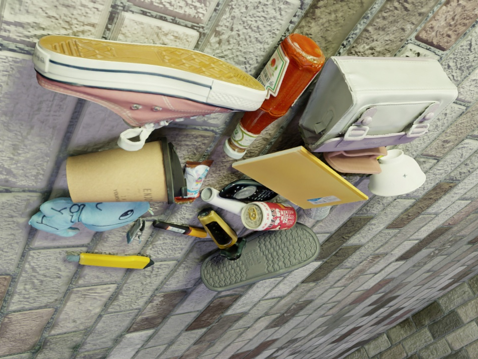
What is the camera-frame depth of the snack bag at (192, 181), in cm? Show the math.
Opposite edges: (199, 161), (181, 204)
True size parallel to the image plane: about 7.3 cm
Size in the image = sqrt((199 - 181)^2 + (204 - 161)^2) = 47 px
Focal length: about 460 px
Distance = focal length * true size / size in the image = 460 * 7.3 / 47 = 71.4 cm
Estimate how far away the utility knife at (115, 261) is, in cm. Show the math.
Opposite edges: (66, 258), (154, 263)
True size parallel to the image plane: about 16.3 cm
Size in the image = sqrt((154 - 66)^2 + (263 - 258)^2) = 88 px
Distance = focal length * true size / size in the image = 460 * 16.3 / 88 = 85.2 cm
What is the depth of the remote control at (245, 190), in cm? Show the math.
Opposite edges: (219, 193), (277, 194)
True size parallel to the image plane: about 10.5 cm
Size in the image = sqrt((277 - 219)^2 + (194 - 193)^2) = 58 px
Distance = focal length * true size / size in the image = 460 * 10.5 / 58 = 83.3 cm
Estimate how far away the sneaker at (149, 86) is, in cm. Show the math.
Opposite edges: (35, 75), (265, 99)
True size parallel to the image plane: about 25.4 cm
Size in the image = sqrt((265 - 35)^2 + (99 - 75)^2) = 231 px
Distance = focal length * true size / size in the image = 460 * 25.4 / 231 = 50.6 cm
